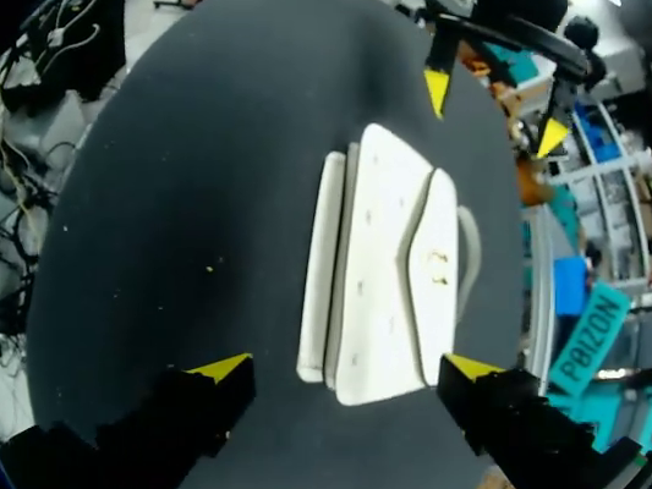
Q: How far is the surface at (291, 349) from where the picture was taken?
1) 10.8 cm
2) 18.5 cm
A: 2)
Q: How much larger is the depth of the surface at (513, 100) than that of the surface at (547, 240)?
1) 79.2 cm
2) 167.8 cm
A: 2)
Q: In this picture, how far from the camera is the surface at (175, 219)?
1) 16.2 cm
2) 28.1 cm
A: 1)
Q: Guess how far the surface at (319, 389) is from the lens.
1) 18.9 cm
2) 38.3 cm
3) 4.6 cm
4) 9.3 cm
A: 1)
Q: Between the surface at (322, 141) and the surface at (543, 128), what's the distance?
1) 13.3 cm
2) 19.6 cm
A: 2)
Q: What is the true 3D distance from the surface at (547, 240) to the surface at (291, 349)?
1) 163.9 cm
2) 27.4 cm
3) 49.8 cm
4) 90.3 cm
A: 4)
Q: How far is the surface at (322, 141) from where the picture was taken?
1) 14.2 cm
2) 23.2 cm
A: 2)
